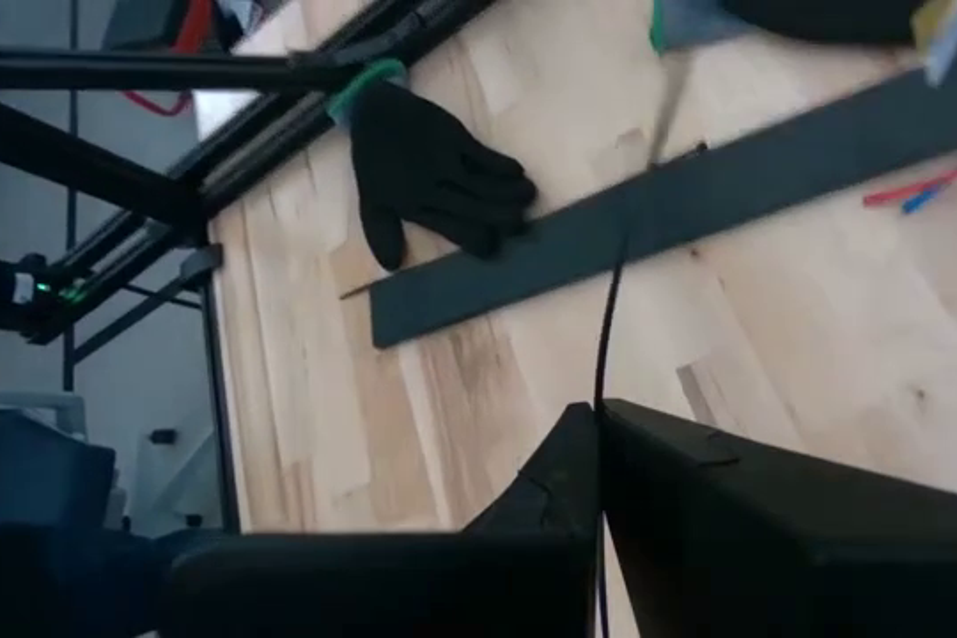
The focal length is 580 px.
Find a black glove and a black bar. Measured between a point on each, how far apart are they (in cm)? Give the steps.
Black glove: at (440, 183), depth ≈ 41.2 cm
Black bar: at (27, 144), depth ≈ 44.2 cm
Offset across the image ≈ 32.9 cm
Depth offset = 44.2 - 41.2 = 3.0 cm
Straight-line distance = √(offset across the image² + depth offset²) = √(32.9² + 3.0²) = 33.0 cm
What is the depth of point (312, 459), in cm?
43.5
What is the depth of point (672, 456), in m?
0.071
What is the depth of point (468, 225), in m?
0.396
